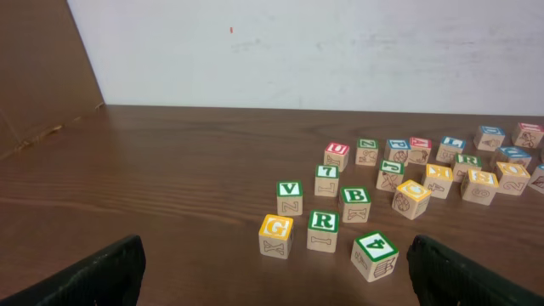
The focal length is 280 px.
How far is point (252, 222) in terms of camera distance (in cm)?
33.2

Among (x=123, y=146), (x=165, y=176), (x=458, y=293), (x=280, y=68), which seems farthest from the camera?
(x=280, y=68)

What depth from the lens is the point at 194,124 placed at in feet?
1.88

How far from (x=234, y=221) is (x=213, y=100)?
38.9cm

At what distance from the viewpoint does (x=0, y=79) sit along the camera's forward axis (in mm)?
483

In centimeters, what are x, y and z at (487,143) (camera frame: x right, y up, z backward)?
(34.4, 1.6, -44.1)

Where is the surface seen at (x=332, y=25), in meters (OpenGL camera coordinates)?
(0.113, 0.244, -0.527)

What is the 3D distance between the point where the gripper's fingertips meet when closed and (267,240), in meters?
0.19

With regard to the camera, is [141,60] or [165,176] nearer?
[165,176]

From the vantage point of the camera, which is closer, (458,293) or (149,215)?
(458,293)

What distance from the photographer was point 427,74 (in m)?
0.55

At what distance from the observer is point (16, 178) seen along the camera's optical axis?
43.2cm

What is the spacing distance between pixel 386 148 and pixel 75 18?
0.70 m

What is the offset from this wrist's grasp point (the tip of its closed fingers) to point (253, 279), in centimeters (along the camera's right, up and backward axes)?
(-1.9, -8.9, -17.3)

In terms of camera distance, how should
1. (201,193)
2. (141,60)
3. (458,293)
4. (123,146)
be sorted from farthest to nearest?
(141,60) → (123,146) → (201,193) → (458,293)

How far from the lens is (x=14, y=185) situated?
0.41 m

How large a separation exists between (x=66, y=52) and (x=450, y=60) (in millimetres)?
798

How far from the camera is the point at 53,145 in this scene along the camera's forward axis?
520mm

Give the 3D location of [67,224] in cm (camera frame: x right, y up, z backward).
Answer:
(-25.6, -8.9, -33.9)

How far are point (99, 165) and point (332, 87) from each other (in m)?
0.46

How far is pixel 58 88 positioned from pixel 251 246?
57.2 centimetres

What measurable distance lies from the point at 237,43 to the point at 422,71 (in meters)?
0.38

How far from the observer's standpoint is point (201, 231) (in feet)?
1.06

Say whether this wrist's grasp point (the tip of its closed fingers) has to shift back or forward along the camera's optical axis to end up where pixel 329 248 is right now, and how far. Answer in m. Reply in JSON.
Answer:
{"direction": "forward", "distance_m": 0.192}

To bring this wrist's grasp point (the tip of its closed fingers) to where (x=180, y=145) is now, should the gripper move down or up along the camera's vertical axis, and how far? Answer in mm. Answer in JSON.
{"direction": "up", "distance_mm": 47}

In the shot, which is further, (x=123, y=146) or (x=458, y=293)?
(x=123, y=146)

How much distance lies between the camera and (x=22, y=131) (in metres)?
0.52
